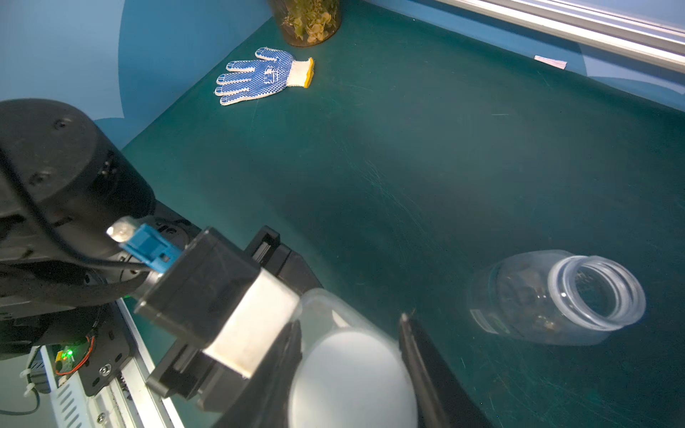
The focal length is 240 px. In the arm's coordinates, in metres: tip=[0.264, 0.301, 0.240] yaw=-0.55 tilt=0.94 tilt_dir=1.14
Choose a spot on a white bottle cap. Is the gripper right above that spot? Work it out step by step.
White bottle cap: pixel (352, 385)
Spot straight below the gripper: (344, 337)
Gap right in the image ≈ 0.005 m
Gap up in the image ≈ -0.011 m
Image right, in the arm's axes = (cos(yaw), sin(yaw)) = (cos(-0.55), sin(-0.55)) = (0.853, -0.523)
Image up, in the arm's axes = (-sin(yaw), cos(yaw)) = (0.523, 0.853)
Move = gap right × image right + gap up × image up = 0.005 × (0.853, -0.523) + (-0.011) × (0.523, 0.853) = (-0.001, -0.012) m
Goal = tip + move = (0.264, 0.301) + (-0.001, -0.012) = (0.263, 0.289) m
Length of the move = √((-0.001)² + (-0.012)²) = 0.012 m
Lined up (within 0.02 m)? 0.012 < 0.02, so yes
